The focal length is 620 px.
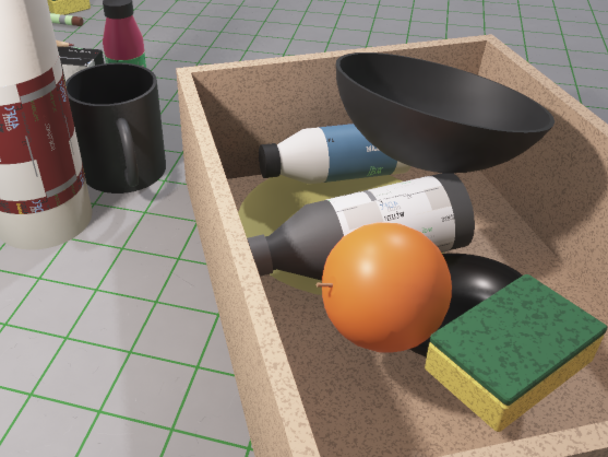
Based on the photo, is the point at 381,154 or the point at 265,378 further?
the point at 381,154

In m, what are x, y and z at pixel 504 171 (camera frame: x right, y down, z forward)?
(0.185, -0.053, 0.602)

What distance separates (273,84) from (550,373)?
336 millimetres

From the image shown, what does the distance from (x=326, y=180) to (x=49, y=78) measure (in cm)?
24.8

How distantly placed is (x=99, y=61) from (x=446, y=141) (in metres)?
0.489

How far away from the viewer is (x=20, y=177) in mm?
474

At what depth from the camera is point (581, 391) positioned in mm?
443

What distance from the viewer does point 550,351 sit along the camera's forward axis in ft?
1.175

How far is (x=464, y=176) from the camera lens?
0.633m

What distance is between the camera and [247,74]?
54.7cm

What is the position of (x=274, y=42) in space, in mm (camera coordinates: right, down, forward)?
(-42, -260, 871)

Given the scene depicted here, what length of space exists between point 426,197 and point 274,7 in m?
0.618

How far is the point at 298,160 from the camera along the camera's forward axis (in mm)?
542

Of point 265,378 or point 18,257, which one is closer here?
point 265,378

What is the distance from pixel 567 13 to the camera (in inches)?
38.53

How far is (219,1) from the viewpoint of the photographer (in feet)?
3.223

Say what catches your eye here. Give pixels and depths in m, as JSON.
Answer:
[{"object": "mug", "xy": [117, 122], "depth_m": 0.535}, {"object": "bowl", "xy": [440, 98], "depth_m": 0.551}]
